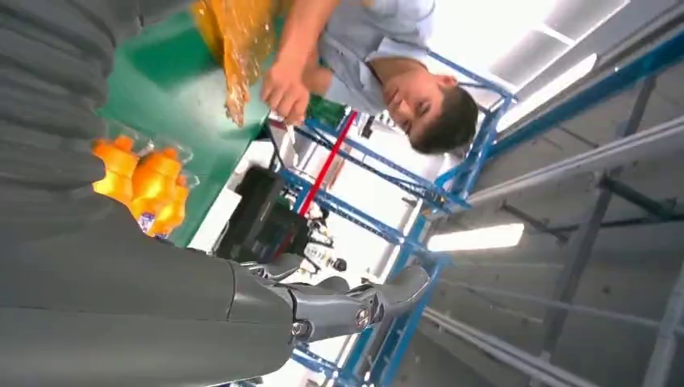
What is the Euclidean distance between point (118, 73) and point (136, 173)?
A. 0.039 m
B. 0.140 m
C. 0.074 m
B
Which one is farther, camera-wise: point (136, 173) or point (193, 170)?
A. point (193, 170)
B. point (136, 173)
A
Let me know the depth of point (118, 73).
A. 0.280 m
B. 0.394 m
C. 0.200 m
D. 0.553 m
B
